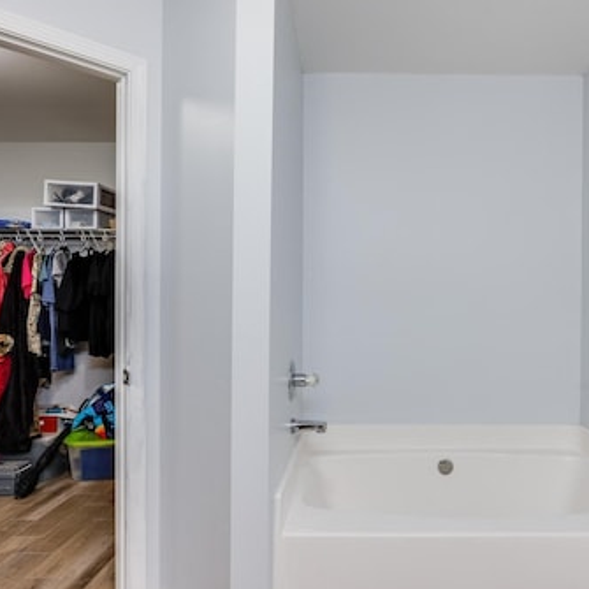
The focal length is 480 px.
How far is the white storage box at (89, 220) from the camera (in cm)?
320.1
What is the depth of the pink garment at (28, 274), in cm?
312.9
